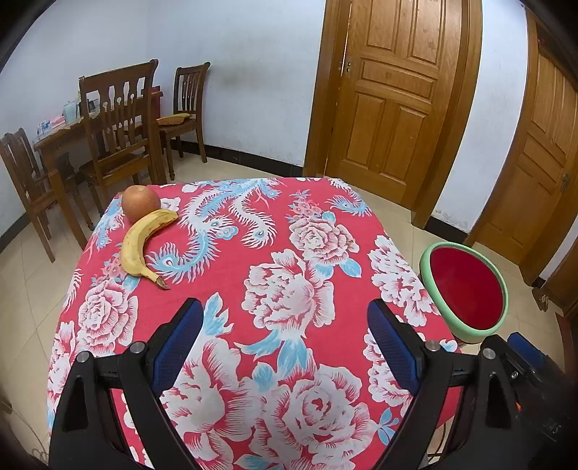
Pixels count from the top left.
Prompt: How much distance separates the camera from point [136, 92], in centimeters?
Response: 68.1

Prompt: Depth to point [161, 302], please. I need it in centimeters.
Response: 24.1

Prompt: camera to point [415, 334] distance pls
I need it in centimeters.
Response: 7.7

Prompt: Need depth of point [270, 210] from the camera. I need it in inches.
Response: 16.0

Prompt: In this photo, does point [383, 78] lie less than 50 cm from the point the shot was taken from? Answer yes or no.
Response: no

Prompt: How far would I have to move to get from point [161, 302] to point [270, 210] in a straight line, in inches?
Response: 9.7

